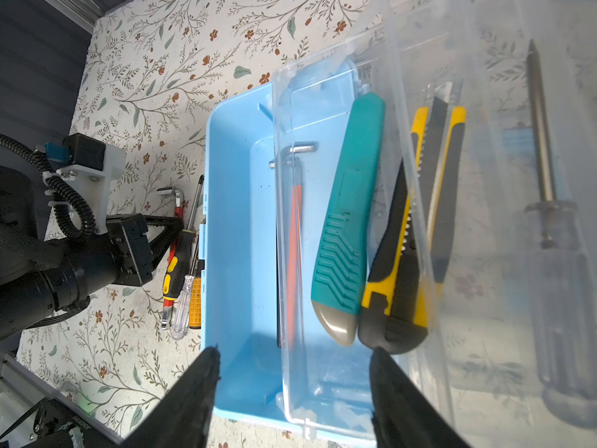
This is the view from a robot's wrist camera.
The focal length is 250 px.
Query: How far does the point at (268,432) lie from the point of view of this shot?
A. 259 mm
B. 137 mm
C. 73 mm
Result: A. 259 mm
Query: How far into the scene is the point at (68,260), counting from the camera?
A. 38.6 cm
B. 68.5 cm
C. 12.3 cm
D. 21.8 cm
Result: D. 21.8 cm
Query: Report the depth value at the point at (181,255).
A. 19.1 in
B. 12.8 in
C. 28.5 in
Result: B. 12.8 in
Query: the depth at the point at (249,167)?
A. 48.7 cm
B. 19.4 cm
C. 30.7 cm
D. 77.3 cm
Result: C. 30.7 cm
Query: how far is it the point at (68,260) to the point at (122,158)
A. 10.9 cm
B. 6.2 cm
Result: A. 10.9 cm
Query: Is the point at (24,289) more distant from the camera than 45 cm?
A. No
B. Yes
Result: A. No
